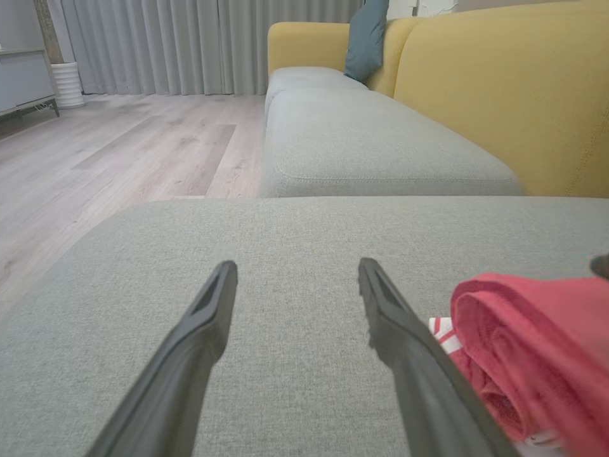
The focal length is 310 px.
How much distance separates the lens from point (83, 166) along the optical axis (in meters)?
1.53

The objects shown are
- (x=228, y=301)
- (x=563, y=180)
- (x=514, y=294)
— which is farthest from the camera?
(x=563, y=180)

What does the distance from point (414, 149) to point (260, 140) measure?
141.9cm

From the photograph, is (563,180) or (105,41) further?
(105,41)

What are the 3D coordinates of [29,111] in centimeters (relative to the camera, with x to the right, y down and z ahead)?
(-231.0, -98.9, 249.8)

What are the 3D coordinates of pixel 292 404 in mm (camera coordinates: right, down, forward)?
(-8, 111, 190)

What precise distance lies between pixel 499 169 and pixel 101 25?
3.94 metres

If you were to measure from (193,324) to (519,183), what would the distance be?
0.81 metres

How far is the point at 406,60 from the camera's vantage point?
139.9 cm

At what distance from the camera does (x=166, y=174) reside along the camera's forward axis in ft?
4.82

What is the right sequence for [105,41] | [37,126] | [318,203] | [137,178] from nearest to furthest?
1. [318,203]
2. [137,178]
3. [37,126]
4. [105,41]

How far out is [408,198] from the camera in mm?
462

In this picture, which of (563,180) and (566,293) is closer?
(566,293)

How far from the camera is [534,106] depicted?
0.69 meters

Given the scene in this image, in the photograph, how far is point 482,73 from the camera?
87.6cm

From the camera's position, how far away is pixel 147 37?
10.367 ft

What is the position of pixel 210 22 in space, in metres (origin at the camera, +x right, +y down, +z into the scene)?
(-0.953, -2.083, 3.149)

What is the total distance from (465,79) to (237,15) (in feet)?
9.85

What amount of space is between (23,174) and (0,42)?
1.68m

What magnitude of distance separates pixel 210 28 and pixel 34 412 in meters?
3.77

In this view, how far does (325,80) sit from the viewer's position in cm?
179.5

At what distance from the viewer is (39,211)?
1.14 m

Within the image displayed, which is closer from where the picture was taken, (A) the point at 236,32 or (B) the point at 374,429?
(B) the point at 374,429
